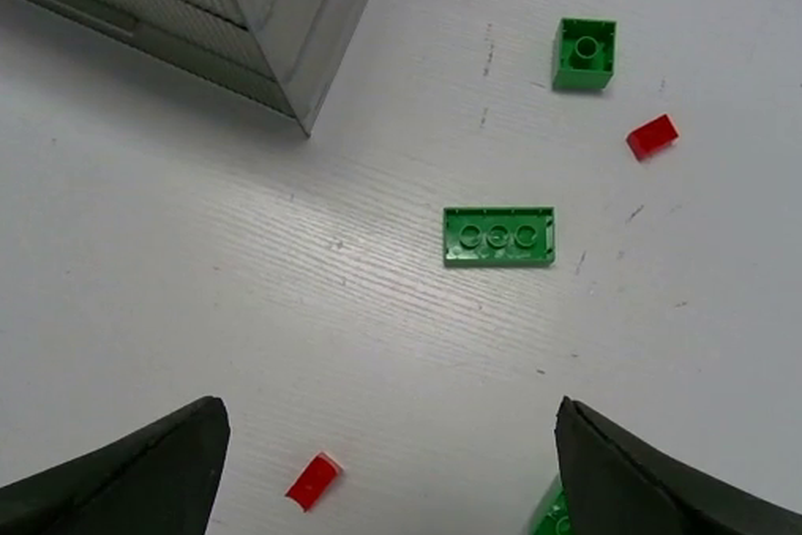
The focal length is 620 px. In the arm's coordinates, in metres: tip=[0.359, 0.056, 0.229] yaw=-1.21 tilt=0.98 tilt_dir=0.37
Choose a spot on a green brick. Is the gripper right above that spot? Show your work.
Green brick: at (586, 41)
Where the gripper would land: (414, 405)
Gap right in the picture ≈ 0.098 m
Gap up in the picture ≈ 0.209 m
Picture right, in the arm's axes = (cos(yaw), sin(yaw)) = (cos(-1.21), sin(-1.21)) = (0.353, -0.936)
Picture up, in the arm's axes = (-sin(yaw), cos(yaw)) = (0.936, 0.353)
Move = gap right × picture right + gap up × picture up = 0.098 × (0.353, -0.936) + 0.209 × (0.936, 0.353) = (0.230, -0.018) m
New position = tip + move = (0.359, 0.056) + (0.230, -0.018) = (0.589, 0.038) m
Distance to move = √(0.230² + (-0.018)²) = 0.231 m
Lined up (within 0.02 m)? 0.231 ≥ 0.02, so no
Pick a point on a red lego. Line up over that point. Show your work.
Red lego: at (649, 138)
Where the gripper would land: (414, 405)
Gap right in the picture ≈ 0.137 m
Gap up in the picture ≈ 0.158 m
Picture right, in the arm's axes = (cos(yaw), sin(yaw)) = (cos(-1.21), sin(-1.21)) = (0.353, -0.936)
Picture up, in the arm's axes = (-sin(yaw), cos(yaw)) = (0.936, 0.353)
Move = gap right × picture right + gap up × picture up = 0.137 × (0.353, -0.936) + 0.158 × (0.936, 0.353) = (0.196, -0.072) m
New position = tip + move = (0.359, 0.056) + (0.196, -0.072) = (0.555, -0.016) m
Distance to move = √(0.196² + (-0.072)²) = 0.209 m
Lined up before the move (within 0.02 m)? 0.209 ≥ 0.02, so no
